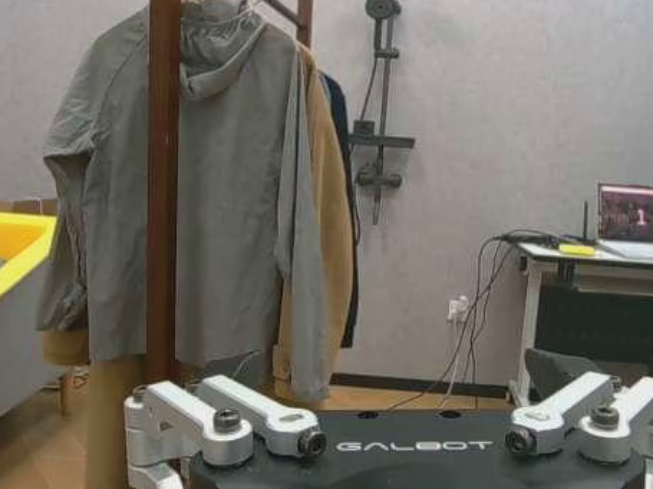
Tell me whether the open laptop at pixel x=637, y=214 is closer to the camera than the point at x=448, y=389. -> Yes
What's the depth of the point at x=612, y=82 in this frame? Round it. -> Approximately 2.3m
Need depth of the white bench at pixel x=609, y=255 from the camera. Round it. -> Approximately 2.0m
Work out how far the white bench at pixel x=609, y=255 is from the point at x=447, y=329. Round it. -> Approximately 0.8m
If I'm looking through this camera, how far away is the point at x=444, y=141? Round it. -> Approximately 2.4m
Guess how far the point at x=426, y=6 is from the lens. Round it. -> Approximately 2.4m
From this vantage point, how far off is the point at x=283, y=310? Round it. -> Approximately 1.0m
